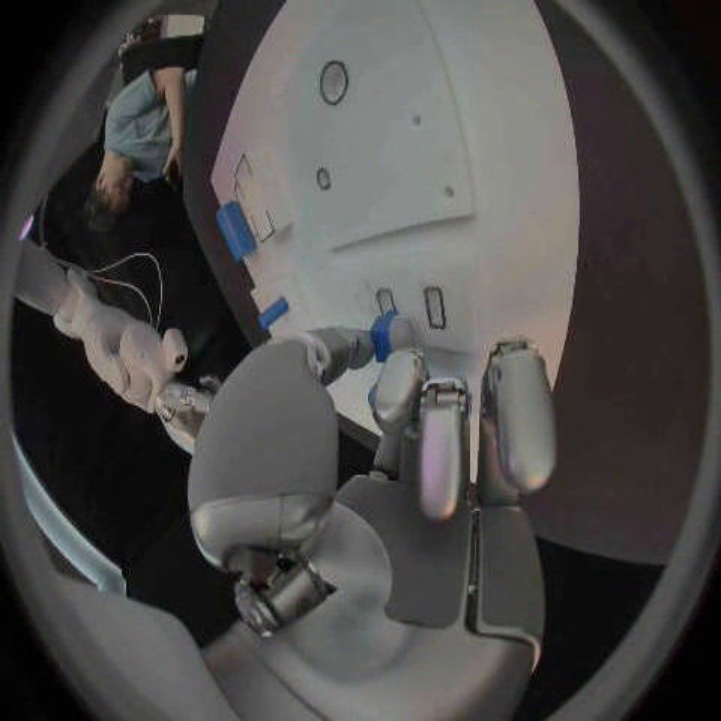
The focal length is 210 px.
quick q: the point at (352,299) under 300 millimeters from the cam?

yes

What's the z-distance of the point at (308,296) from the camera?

roughly 22.0 centimeters

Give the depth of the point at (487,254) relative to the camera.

roughly 9.0 centimeters

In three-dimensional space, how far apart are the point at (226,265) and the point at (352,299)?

roughly 41.2 centimeters

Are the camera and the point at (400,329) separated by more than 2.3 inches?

yes

